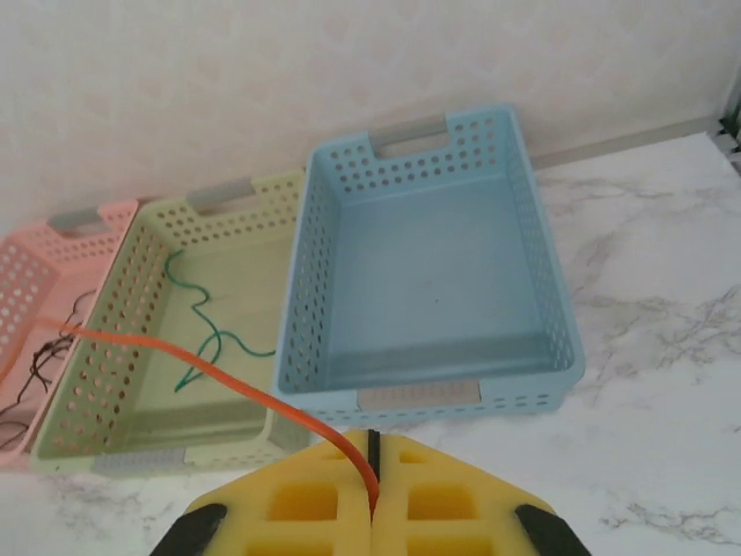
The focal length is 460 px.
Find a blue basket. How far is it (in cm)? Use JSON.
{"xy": [428, 309], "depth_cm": 42.2}
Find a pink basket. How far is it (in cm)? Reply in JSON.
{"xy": [54, 261], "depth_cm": 61.0}
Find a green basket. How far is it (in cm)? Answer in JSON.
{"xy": [119, 419], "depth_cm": 43.5}
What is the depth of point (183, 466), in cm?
31.9
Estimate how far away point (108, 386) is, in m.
0.435
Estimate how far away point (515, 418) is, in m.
0.348
